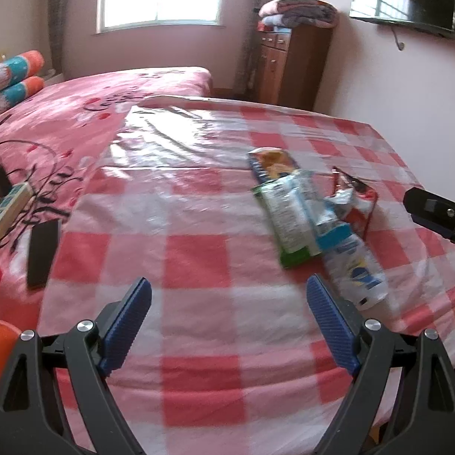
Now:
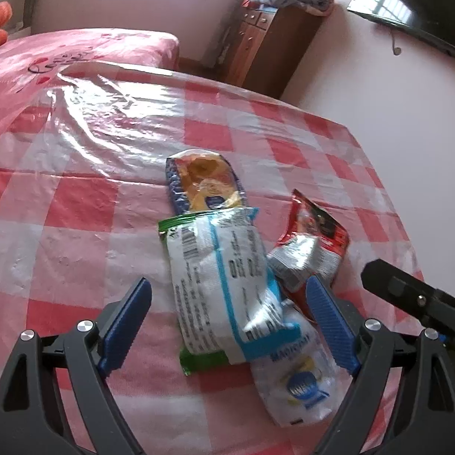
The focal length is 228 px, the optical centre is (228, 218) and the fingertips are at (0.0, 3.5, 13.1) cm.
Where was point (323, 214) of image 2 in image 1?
[356, 180]
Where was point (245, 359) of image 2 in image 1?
[320, 250]
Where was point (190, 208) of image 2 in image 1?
[270, 178]
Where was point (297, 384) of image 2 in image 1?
[358, 274]
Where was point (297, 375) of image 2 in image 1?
[356, 269]
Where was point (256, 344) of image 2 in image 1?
[327, 238]
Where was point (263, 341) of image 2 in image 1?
[330, 235]
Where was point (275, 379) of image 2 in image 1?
[342, 268]
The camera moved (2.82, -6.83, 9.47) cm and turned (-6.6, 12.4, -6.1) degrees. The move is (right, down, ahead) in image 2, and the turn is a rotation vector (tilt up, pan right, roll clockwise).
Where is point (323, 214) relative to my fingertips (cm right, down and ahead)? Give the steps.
Same point in image 1: (356, 180)
Lens distortion: too large to triangulate
Depth by eye ≈ 21.8 cm
Right of the camera ≈ 9.7 cm
Down from the camera ≈ -0.4 cm
Offset = (right, down, depth) - fingertips = (9.7, -0.4, 21.8) - (0.0, 3.5, 13.1) = (9.7, -3.9, 8.7) cm
Between the fingers? no
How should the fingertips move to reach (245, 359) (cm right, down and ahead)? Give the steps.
Same point in image 1: (320, 250)
Lens distortion: too large to triangulate
Depth by eye ≈ 11.3 cm
Right of the camera ≈ 1.0 cm
Down from the camera ≈ 8.1 cm
Offset = (right, down, depth) - fingertips = (1.0, 8.1, 11.3) - (0.0, 3.5, 13.1) = (1.0, 4.6, -1.8) cm
Between the fingers? no
